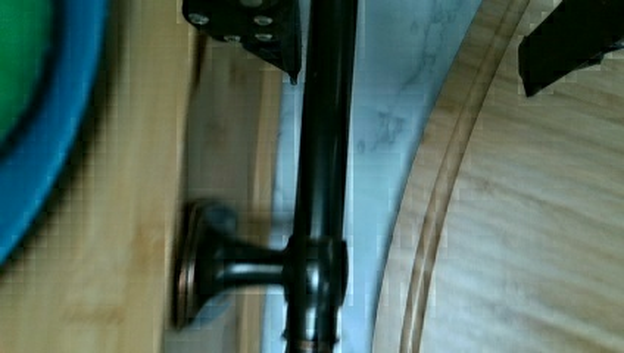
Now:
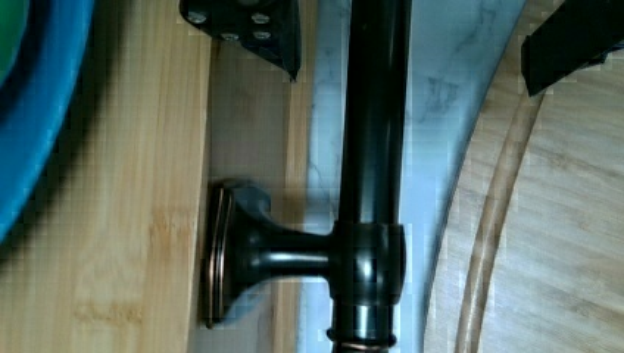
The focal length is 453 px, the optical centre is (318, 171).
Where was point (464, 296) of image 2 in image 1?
[406, 305]
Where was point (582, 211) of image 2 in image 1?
[504, 229]
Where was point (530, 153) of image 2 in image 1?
[461, 180]
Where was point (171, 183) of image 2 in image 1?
[149, 206]
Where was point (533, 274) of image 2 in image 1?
[465, 284]
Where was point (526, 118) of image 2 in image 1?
[457, 149]
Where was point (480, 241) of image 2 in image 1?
[420, 257]
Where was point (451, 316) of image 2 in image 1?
[395, 323]
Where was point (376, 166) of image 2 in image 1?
[323, 192]
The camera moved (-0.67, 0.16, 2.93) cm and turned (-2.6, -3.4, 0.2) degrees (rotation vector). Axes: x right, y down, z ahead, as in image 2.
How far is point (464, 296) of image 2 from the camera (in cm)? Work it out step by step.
In image 1: (406, 305)
Lens distortion: small
Without the rotation = (406, 305) rotated by (2.6, 3.4, -0.2) degrees = (433, 284)
Parallax in x = 433 - 464 = -31 px
Pixels from centre = 433 - 318 = 115 px
Depth = (focal length · move right - pixels from centre · move ahead) / parallax = (453 · (-0.67) - 115 · 2.93) / (-31) = (-303.51 - 336.95) / (-31) = -640.46 / (-31) = 20.7 cm
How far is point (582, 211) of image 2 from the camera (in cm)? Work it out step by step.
In image 1: (504, 229)
Lens distortion: small
Without the rotation = (504, 229) rotated by (2.6, 3.4, -0.2) degrees = (535, 209)
Parallax in x = 535 - 582 = -47 px
Pixels from centre = 535 - 318 = 217 px
Depth = (focal length · move right - pixels from centre · move ahead) / parallax = (453 · (-0.67) - 217 · 2.93) / (-47) = (-303.51 - 635.81) / (-47) = -939.32 / (-47) = 20.0 cm
